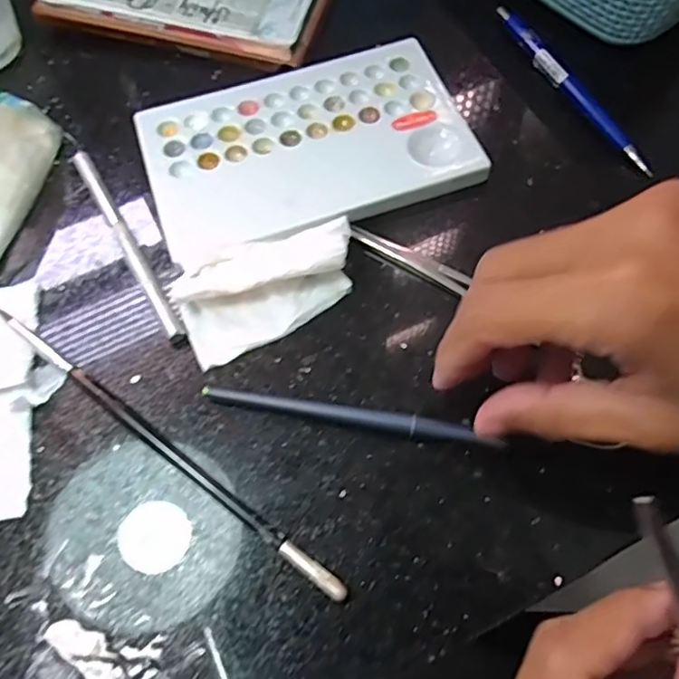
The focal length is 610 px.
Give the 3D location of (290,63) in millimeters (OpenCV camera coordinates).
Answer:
(-26, -147, 325)

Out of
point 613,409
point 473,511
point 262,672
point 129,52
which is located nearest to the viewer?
point 613,409

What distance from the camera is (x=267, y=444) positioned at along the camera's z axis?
24.4cm

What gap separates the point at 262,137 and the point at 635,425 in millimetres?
213

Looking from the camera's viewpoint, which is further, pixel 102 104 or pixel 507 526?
pixel 102 104

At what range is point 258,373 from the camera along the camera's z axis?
0.841 feet

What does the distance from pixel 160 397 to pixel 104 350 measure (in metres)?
0.04

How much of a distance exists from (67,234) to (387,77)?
0.585ft

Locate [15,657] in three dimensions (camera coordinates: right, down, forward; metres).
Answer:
(-0.113, 0.111, 0.212)

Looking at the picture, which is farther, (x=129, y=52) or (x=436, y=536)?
(x=129, y=52)

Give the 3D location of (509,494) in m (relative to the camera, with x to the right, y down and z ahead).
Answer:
(0.065, 0.060, 0.233)

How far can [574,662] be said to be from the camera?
157mm

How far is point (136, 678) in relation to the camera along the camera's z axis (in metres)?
0.21

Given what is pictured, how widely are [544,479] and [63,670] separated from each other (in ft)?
0.61

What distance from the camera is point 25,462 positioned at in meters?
0.24

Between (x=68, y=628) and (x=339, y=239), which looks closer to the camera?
(x=68, y=628)

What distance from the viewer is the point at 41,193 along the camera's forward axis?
0.30 m

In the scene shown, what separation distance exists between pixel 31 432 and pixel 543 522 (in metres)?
0.20

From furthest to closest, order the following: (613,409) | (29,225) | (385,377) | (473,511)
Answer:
1. (29,225)
2. (385,377)
3. (473,511)
4. (613,409)

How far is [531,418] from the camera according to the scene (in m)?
0.20

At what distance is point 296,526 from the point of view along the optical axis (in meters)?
0.23

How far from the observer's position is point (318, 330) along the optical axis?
264 mm

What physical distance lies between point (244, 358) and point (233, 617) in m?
0.10
